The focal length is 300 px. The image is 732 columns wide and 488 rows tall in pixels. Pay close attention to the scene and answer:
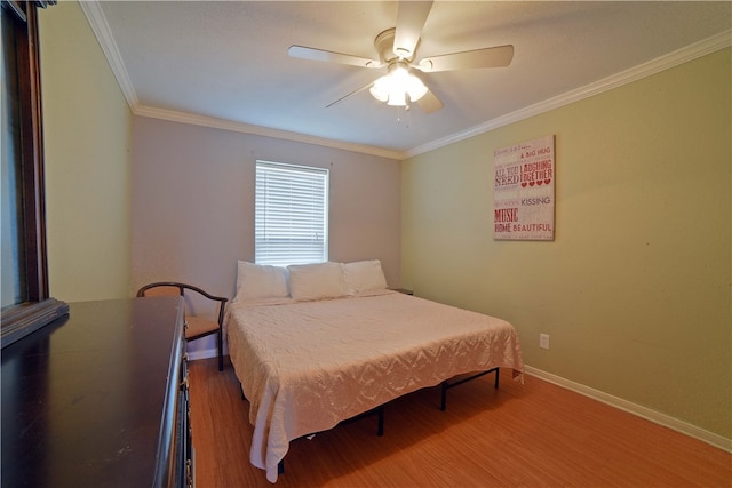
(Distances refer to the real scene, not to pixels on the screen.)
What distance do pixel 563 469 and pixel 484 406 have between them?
629 mm

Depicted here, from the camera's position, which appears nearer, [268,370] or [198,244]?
[268,370]

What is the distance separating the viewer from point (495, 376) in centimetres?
255

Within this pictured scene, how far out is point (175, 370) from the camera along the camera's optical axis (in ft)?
2.06

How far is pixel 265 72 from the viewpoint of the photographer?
2113mm

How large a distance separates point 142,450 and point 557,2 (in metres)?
2.18

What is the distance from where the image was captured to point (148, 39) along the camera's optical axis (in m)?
1.77

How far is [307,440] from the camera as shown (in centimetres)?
187

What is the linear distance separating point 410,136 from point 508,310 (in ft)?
6.98

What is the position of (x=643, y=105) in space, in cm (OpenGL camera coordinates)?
(189, 95, -208)

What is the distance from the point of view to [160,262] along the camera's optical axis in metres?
2.83

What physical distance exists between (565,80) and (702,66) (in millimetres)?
703

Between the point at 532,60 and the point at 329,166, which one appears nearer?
the point at 532,60

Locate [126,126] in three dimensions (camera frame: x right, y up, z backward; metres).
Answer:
(-1.93, 0.95, -2.46)

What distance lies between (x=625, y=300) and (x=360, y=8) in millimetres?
2537

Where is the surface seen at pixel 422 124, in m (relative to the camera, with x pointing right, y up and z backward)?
(0.57, 1.21, -3.08)

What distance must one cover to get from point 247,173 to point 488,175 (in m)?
2.48

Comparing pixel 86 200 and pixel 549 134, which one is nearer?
pixel 86 200

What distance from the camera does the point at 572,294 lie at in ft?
8.05

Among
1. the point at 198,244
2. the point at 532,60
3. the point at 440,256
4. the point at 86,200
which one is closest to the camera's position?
the point at 86,200

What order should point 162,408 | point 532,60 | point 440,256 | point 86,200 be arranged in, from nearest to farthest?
point 162,408, point 86,200, point 532,60, point 440,256

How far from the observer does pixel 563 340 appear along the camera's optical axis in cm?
251

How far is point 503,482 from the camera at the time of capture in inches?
61.2
